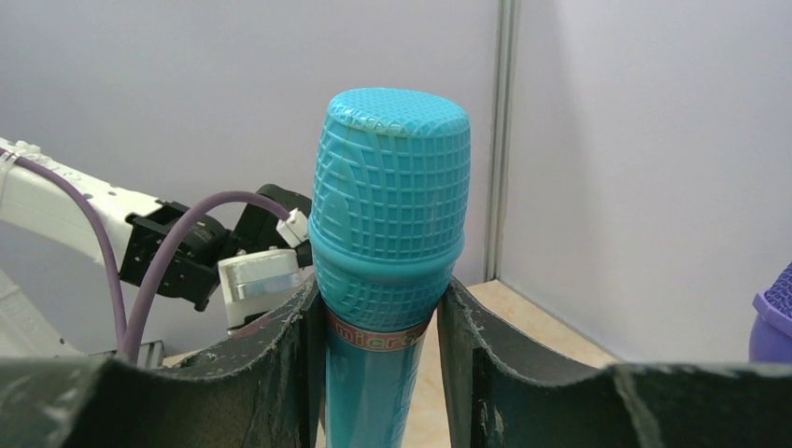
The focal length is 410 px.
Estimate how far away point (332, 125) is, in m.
0.095
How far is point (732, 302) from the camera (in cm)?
53.4
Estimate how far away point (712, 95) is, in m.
0.525
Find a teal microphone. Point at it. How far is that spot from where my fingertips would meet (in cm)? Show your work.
Where the fingertips would meet: pixel (385, 282), depth ~ 14.9 cm
Teal microphone: pixel (391, 176), depth ~ 9.2 cm
Forward = object depth - fingertip depth = 9.2 - 14.9 = -5.7 cm
Right of the fingertips ~ 0.3 cm
Down from the fingertips ~ -3.2 cm
Total distance = sqrt(forward**2 + right**2 + down**2) = sqrt((-5.7)**2 + 0.3**2 + (-3.2)**2) = 6.5 cm
